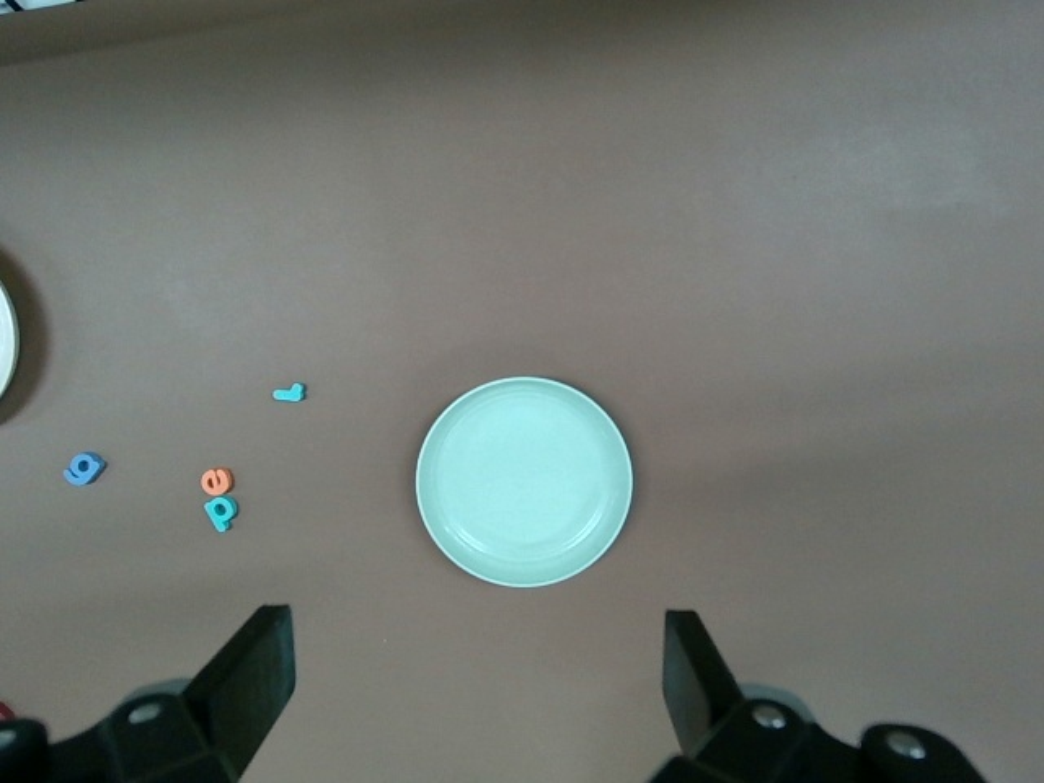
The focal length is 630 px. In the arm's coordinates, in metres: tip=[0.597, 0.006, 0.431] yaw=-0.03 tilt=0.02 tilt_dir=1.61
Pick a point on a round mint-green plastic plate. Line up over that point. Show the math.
Round mint-green plastic plate: pixel (524, 465)
Spot straight below the gripper: (510, 413)
Offset right in the picture ≈ 0.013 m
Offset up in the picture ≈ -0.051 m
Picture right, in the arm's axes = (cos(yaw), sin(yaw)) = (cos(-0.03), sin(-0.03)) = (1.000, -0.030)
Picture up, in the arm's axes = (-sin(yaw), cos(yaw)) = (0.030, 1.000)
Move = offset right × picture right + offset up × picture up = 0.013 × (1.000, -0.030) + (-0.051) × (0.030, 1.000) = (0.011, -0.051) m
Goal = tip + move = (0.597, 0.006) + (0.011, -0.051) = (0.608, -0.045) m
Distance to move = √(0.011² + (-0.051)²) = 0.052 m
Lined up already (within 0.02 m)? 0.052 ≥ 0.02, so no
